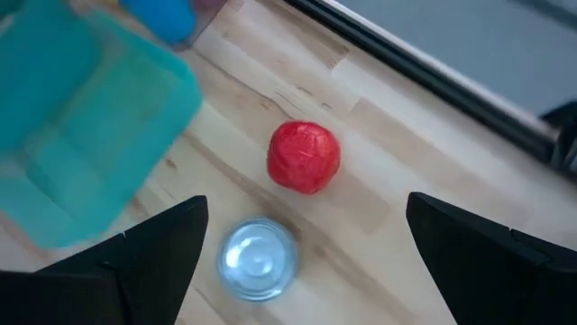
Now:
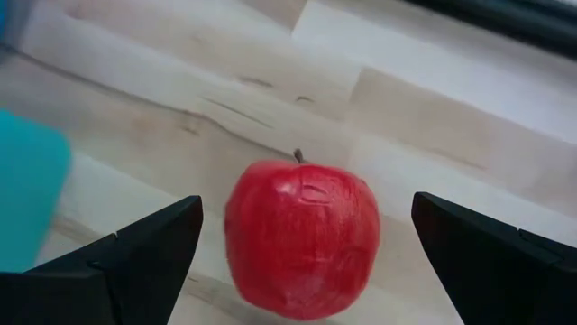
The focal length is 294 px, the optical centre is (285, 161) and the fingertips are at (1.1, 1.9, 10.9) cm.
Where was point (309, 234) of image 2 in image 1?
[305, 143]
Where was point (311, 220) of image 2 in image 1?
[307, 139]
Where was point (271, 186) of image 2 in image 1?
[295, 125]
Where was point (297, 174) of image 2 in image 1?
[307, 124]
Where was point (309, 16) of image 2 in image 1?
[342, 66]
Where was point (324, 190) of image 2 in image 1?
[316, 132]
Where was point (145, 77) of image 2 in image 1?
[249, 74]
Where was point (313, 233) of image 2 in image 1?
[307, 143]
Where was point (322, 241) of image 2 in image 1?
[310, 147]
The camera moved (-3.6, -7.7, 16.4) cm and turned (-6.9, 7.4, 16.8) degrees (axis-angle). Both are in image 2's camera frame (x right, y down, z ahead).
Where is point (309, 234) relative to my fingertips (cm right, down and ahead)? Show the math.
In image 1: (305, 143)
Lens distortion: small
Corrected for the turn = (305, 143) rotated by (6.9, -7.4, -16.8) degrees = (256, 108)
Disparity in y = 108 - 234 = -126 px
Pixels from centre = 108 - 161 = -53 px
Depth = (focal length · move down - pixels from centre · move ahead) / disparity = (294 · (-7.7) - (-53) · 16.4) / (-126) = (-2263.8 - (-869.2)) / (-126) = -1394.6 / (-126) = 11.1 cm
Right of the camera = (x - centre x) · depth / focal length = (309 - 285) · 11.1 / 294 = 0.9 cm
Down from the camera = (y - centre y) · depth / focal length = (234 - 161) · 11.1 / 294 = 2.8 cm
Offset = (right, down, depth) - fingertips = (0.9, 2.8, 11.1) - (1.1, 1.9, 10.9) = (-0.2, 0.9, 0.2) cm
If I closed now, would that point be between the fingertips? yes
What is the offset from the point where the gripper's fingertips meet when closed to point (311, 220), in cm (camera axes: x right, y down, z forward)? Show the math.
In image 1: (307, 139)
Lens distortion: small
Corrected for the turn = (307, 139) rotated by (6.9, -7.4, -16.8) degrees = (257, 103)
Disparity in y = 103 - 220 = -117 px
Pixels from centre = 103 - 161 = -58 px
Depth = (focal length · move down - pixels from centre · move ahead) / disparity = (294 · (-7.7) - (-58) · 16.4) / (-117) = (-2263.8 - (-951.2)) / (-117) = -1312.6 / (-117) = 11.2 cm
Right of the camera = (x - centre x) · depth / focal length = (311 - 285) · 11.2 / 294 = 1.0 cm
Down from the camera = (y - centre y) · depth / focal length = (220 - 161) · 11.2 / 294 = 2.2 cm
Offset = (right, down, depth) - fingertips = (1.0, 2.2, 11.2) - (1.1, 1.9, 10.9) = (-0.1, 0.3, 0.3) cm
If I closed now, would that point be between the fingertips? yes
